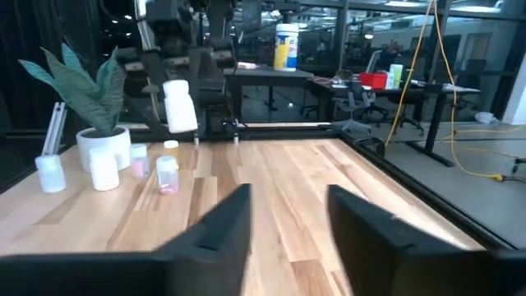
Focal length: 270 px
How long does the bottle seen at (x=50, y=171) measure from end to end? In millimetres, please. A rough figure will do.
65mm
farther from camera: the white pot seen at (x=117, y=143) or the bottle seen at (x=50, y=171)?
The white pot
